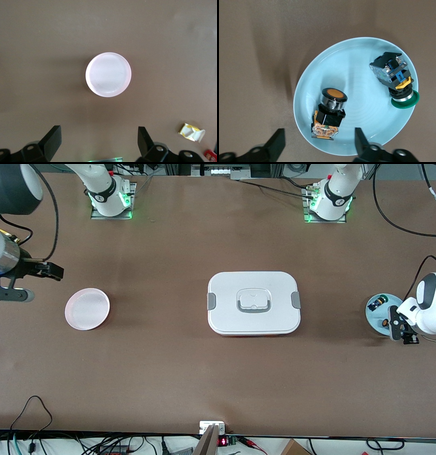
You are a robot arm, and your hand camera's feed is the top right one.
Depth estimate for the blue dish near (354,54), please. Report lengths in cm. Just the number.
17.7

Find the distance between the orange switch near (329,113) and the camera. Report lengths in cm. Just the number.
17.0

Say the depth of the surface at (285,69). Report lengths in cm. Just the number.
17.3

Need to know how much deeper the surface at (381,74) is than the surface at (402,151). Report lengths in cm. Just the number.
7.5

How much distance separates the camera from the surface at (243,61) in cm? Just the number.
16.1

How far into the scene is the surface at (294,47), counting from the camera in cm? Just the number.
16.6

Are the camera and the surface at (300,30) separated by more than 7cm? True or false?
True

